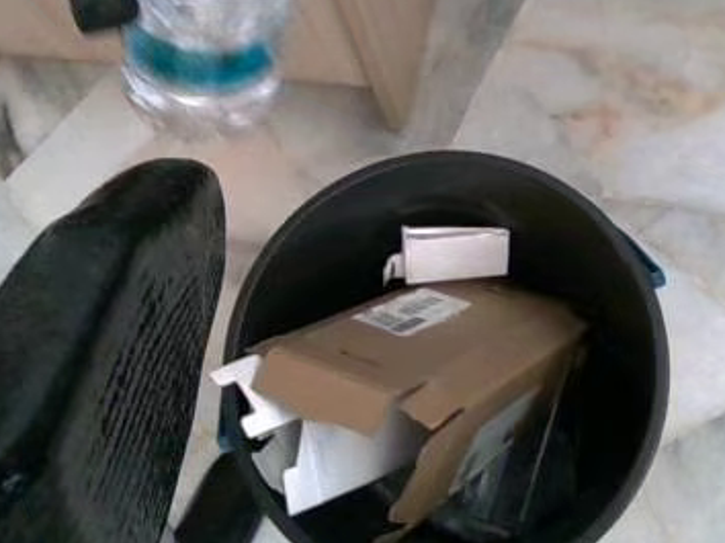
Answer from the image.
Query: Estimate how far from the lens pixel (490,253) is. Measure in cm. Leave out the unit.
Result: 67.3
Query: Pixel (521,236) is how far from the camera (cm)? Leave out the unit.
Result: 65.0
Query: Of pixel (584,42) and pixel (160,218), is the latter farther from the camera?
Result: No
